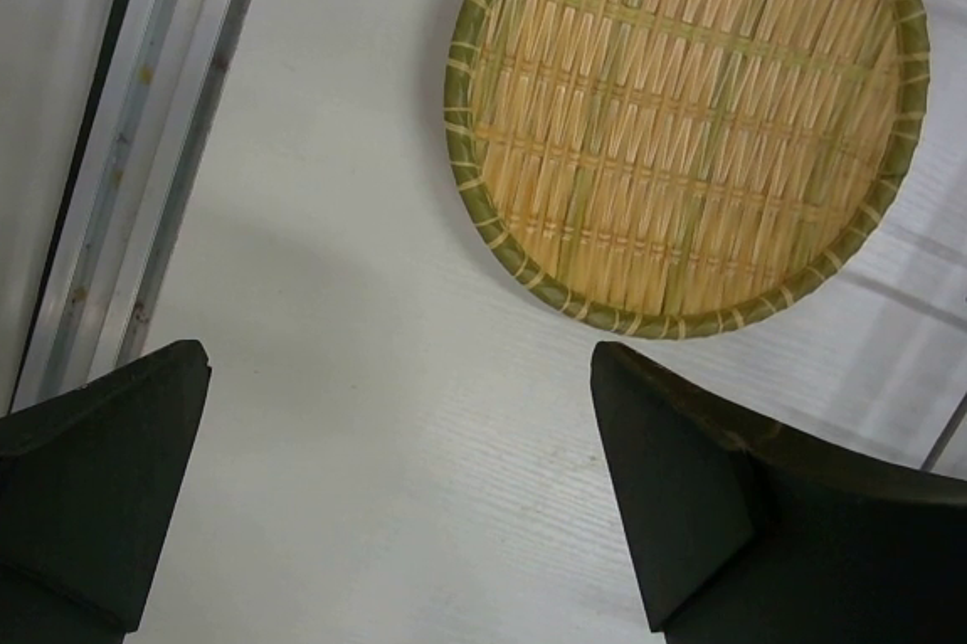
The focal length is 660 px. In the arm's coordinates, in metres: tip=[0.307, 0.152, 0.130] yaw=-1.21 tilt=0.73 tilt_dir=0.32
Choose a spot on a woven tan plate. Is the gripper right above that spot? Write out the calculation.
Woven tan plate: pixel (688, 66)
Spot straight below the gripper: (406, 277)
Offset right in the image ~ 0.106 m
Offset up in the image ~ 0.081 m
Image right, in the arm's axes = (cos(yaw), sin(yaw)) = (cos(-1.21), sin(-1.21)) = (0.353, -0.936)
Image up, in the arm's axes = (-sin(yaw), cos(yaw)) = (0.936, 0.353)
Move = offset right * image right + offset up * image up = 0.106 * (0.353, -0.936) + 0.081 * (0.936, 0.353) = (0.113, -0.071) m
New position = tip + move = (0.307, 0.152) + (0.113, -0.071) = (0.420, 0.081) m
Distance to move = sqrt(0.113**2 + (-0.071)**2) = 0.133 m
Lined up (within 0.02 m)? 0.133 >= 0.02, so no
